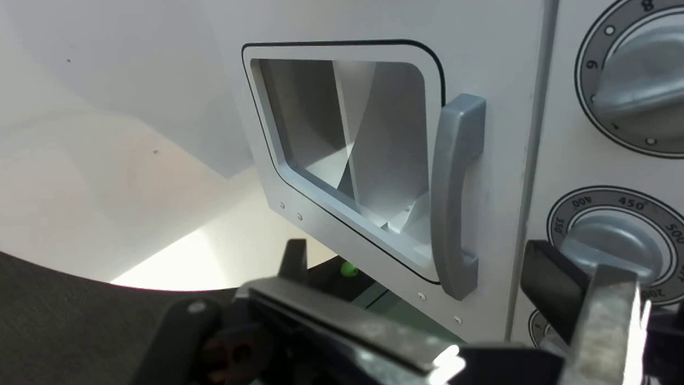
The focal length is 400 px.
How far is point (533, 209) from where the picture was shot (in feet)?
0.638

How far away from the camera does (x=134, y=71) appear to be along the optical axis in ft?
1.245

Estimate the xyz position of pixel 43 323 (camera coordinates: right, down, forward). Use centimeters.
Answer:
(-81.7, 35.9, 110.4)

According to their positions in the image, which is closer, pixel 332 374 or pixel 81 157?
pixel 332 374

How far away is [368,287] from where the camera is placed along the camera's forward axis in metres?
2.047

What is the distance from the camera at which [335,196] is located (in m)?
0.376

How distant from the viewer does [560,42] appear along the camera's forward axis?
151 mm

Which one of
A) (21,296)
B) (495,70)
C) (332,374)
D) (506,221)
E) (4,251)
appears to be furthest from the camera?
(21,296)

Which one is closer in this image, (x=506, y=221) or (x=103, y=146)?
(x=506, y=221)

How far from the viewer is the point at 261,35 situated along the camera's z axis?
0.313 metres

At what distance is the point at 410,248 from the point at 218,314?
0.734 feet

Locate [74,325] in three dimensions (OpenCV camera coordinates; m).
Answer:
(-0.772, 0.383, 1.165)

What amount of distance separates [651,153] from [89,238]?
45.8 cm

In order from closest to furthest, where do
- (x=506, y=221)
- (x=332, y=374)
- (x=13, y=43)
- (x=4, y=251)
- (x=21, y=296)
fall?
1. (x=332, y=374)
2. (x=506, y=221)
3. (x=13, y=43)
4. (x=4, y=251)
5. (x=21, y=296)

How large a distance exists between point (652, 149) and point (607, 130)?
0.62 inches

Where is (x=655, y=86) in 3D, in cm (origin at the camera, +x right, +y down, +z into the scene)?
(10.0, -3.4, 13.0)

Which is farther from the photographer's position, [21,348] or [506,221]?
[21,348]

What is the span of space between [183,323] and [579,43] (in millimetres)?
159

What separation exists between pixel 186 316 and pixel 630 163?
163 mm

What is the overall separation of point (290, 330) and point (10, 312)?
4.240ft

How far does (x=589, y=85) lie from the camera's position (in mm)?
150

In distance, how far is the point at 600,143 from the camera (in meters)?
0.158

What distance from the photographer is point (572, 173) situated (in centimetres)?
17.2
